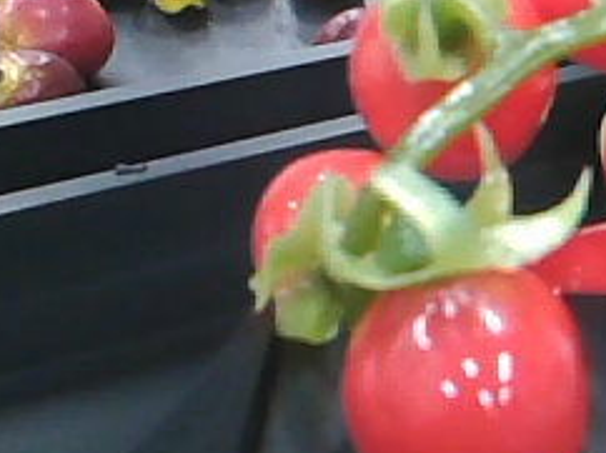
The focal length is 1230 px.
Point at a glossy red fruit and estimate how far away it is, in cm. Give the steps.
Location: (464, 386)
Edge pixels: (354, 439), (582, 439)
Size in the image = 582 − 354 = 228 px
Real size ≈ 1.7 cm
Depth = focal length × real size / size in the image = 1230 × 1.7 / 228 = 9.2 cm
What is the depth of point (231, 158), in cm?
86.7
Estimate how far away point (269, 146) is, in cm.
88.1
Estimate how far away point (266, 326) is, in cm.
10.5
